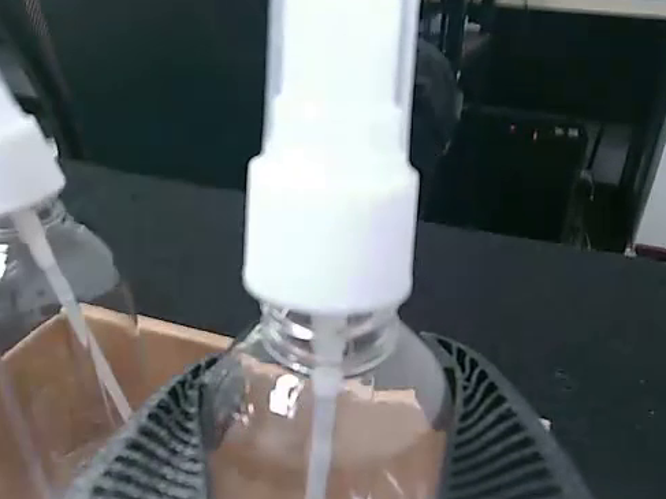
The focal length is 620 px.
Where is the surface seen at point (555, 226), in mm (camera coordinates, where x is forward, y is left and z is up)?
(1582, -577, 60)

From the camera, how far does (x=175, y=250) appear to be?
12.43 inches

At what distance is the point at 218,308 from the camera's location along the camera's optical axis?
278mm

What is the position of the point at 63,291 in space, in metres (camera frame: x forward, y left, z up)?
(0.146, 0.062, -0.010)

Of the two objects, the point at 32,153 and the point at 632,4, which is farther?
the point at 632,4

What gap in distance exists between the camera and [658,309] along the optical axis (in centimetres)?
27.4

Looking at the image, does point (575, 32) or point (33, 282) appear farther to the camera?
point (575, 32)

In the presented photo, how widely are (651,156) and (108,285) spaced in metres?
1.74

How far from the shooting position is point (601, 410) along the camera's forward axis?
0.23 metres

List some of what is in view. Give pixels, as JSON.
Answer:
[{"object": "held bottle", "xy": [343, 475]}]

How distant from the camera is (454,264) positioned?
30.5 centimetres

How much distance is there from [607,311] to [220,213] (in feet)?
0.67

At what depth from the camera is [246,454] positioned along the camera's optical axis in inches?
4.01

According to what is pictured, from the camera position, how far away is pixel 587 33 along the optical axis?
155.4 centimetres

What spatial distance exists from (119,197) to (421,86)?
441 millimetres

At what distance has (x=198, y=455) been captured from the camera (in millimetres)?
96

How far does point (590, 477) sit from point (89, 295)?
166 millimetres

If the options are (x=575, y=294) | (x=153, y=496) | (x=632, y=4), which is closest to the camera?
(x=153, y=496)
